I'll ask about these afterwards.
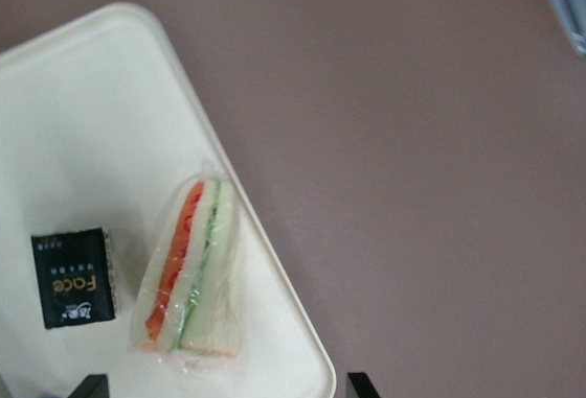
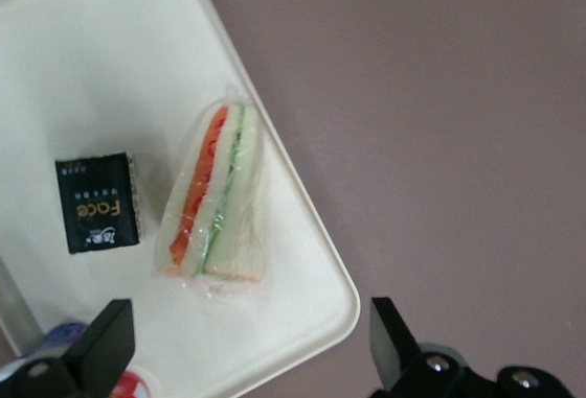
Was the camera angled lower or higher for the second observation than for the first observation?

Lower

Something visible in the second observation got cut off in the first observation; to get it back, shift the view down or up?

Down

